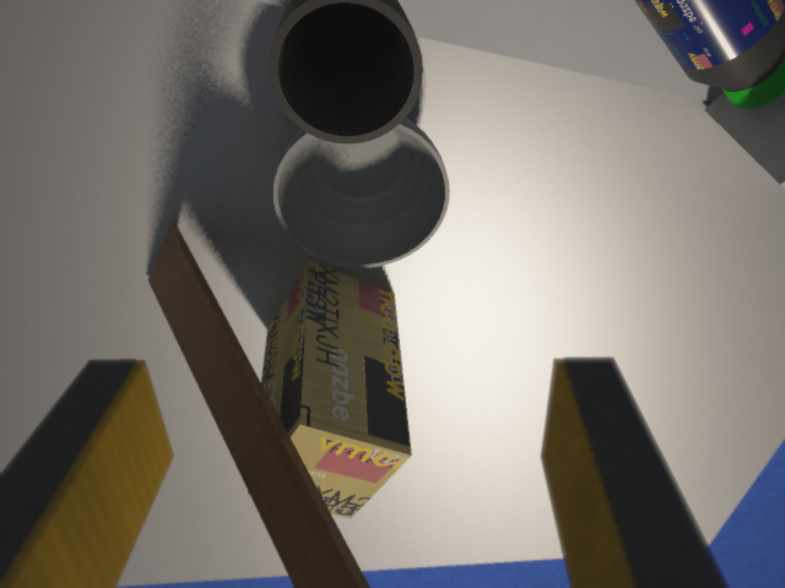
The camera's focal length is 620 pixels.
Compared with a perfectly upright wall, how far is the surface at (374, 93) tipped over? 5 deg
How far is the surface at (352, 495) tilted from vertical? 90 deg
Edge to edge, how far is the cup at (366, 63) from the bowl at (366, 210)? 9 mm
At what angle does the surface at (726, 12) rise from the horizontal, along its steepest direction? 5 deg
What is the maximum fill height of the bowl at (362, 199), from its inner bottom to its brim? 40 mm
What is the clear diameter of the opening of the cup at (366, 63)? 49 mm
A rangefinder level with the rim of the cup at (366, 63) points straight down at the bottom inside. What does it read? 78 mm
